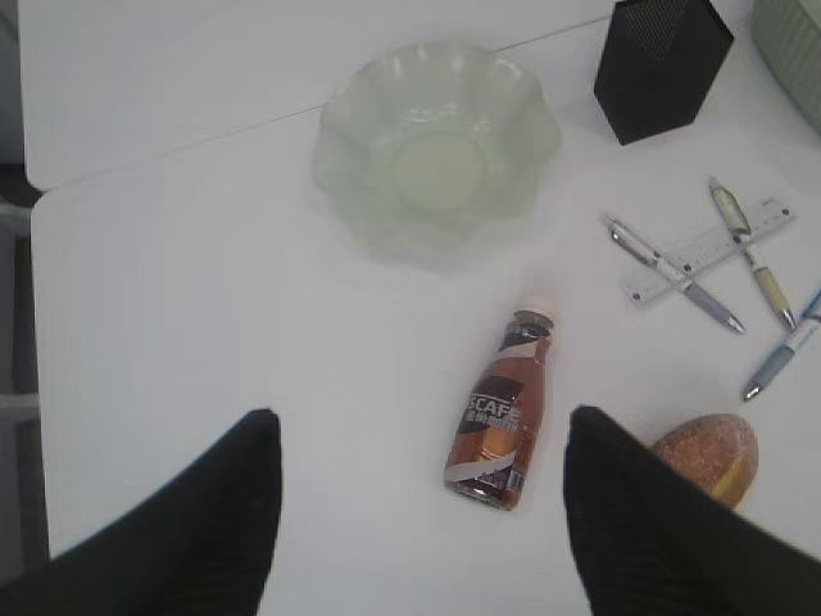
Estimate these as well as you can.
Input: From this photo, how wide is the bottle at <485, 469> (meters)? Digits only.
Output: 0.053
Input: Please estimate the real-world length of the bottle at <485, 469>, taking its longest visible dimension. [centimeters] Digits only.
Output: 16.2
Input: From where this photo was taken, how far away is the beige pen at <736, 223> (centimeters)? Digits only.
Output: 54.3
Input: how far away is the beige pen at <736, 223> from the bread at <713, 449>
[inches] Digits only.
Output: 8.4
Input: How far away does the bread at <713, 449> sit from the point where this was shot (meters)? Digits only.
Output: 0.427
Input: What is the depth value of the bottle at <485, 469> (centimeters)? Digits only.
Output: 44.2
